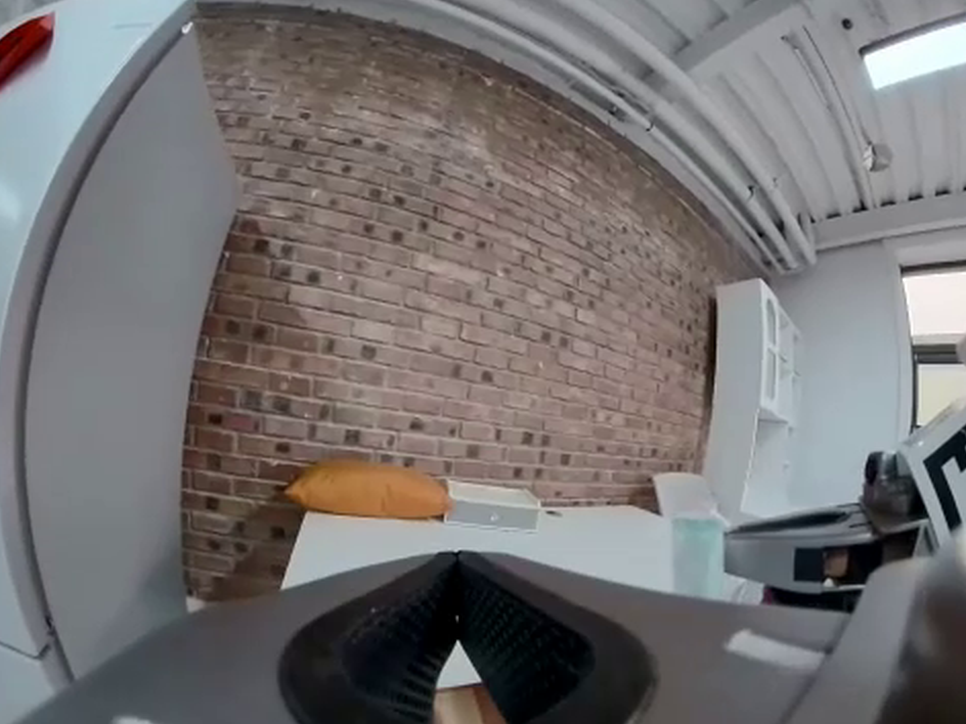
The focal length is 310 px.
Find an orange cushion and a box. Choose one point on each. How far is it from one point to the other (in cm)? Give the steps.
Orange cushion: pixel (338, 487), depth ≈ 65.0 cm
Box: pixel (475, 506), depth ≈ 75.8 cm
Offset in the image plane ≈ 31.6 cm
Depth offset = 75.8 − 65.0 = 10.8 cm
Distance = √(offset in the image plane² + depth offset²) = √(31.6² + 10.8²) = 33.4 cm
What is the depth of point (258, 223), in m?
0.691
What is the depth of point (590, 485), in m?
1.161
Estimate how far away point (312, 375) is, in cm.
77.3
